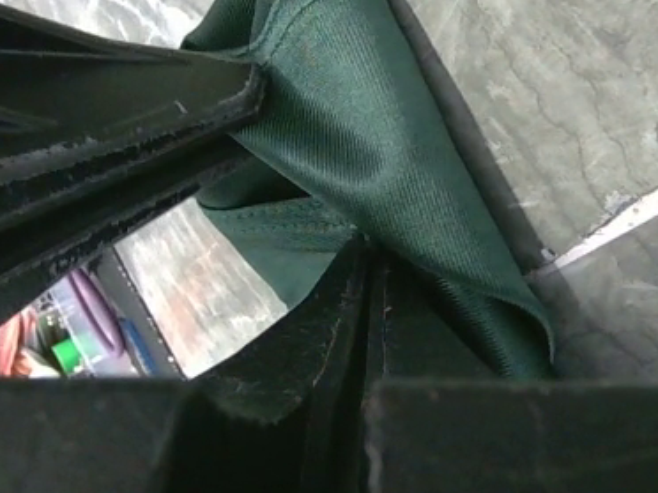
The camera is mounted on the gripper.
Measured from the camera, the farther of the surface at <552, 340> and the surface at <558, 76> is the surface at <552, 340>.
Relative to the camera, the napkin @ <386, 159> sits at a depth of 117 mm.
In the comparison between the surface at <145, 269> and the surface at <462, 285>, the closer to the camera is the surface at <462, 285>.
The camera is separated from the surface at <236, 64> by 126 mm.
